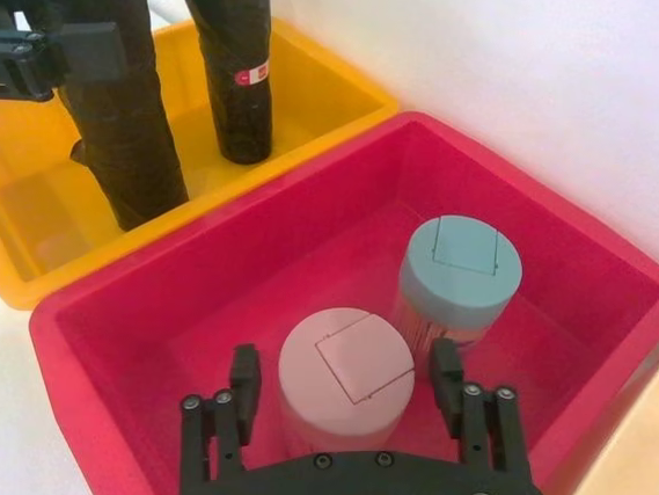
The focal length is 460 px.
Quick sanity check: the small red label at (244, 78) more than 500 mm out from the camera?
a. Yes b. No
b.
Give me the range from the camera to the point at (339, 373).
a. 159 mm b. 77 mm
a.
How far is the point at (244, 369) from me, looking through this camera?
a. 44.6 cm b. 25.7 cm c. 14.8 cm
c.
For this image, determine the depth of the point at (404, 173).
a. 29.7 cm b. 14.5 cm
a.
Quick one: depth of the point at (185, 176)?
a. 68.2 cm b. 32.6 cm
b.
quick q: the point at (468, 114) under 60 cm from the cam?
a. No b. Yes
b.
